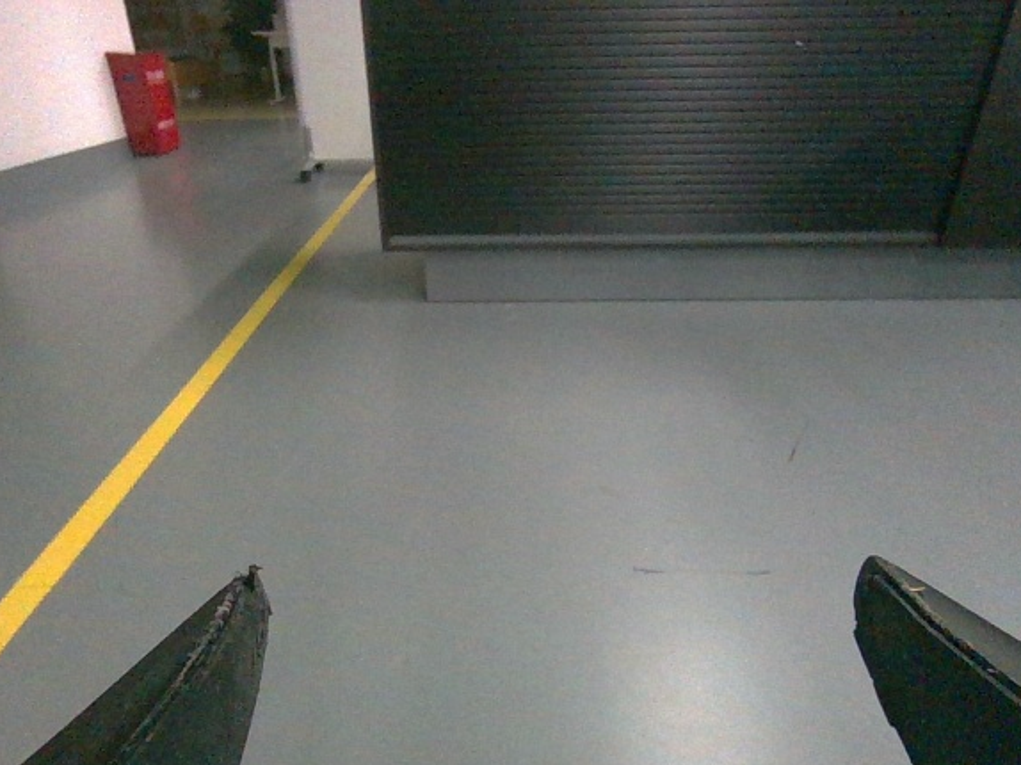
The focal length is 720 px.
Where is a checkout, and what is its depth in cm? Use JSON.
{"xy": [673, 116], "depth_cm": 151.5}
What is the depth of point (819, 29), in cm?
141.3
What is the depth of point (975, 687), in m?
0.08
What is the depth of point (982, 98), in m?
1.45
